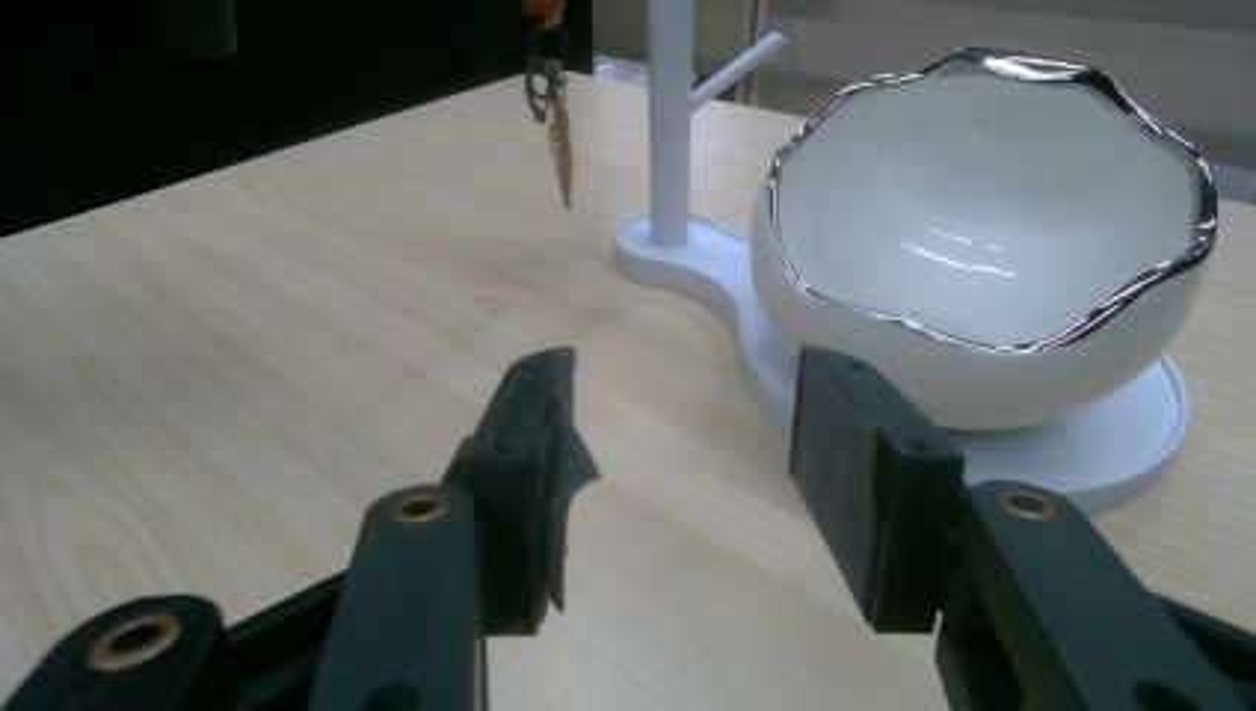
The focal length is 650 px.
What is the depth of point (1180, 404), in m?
0.235
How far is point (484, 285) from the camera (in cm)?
33.3
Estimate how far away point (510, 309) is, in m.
0.315
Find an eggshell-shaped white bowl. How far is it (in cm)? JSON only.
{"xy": [981, 238], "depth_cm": 24.8}
